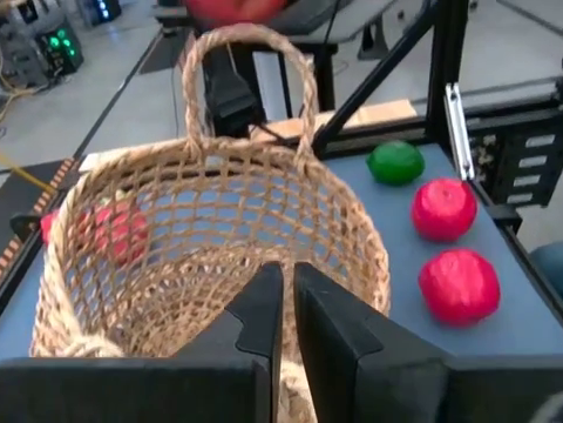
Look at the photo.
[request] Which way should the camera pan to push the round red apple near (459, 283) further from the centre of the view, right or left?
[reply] Left
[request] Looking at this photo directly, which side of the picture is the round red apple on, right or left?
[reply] Right
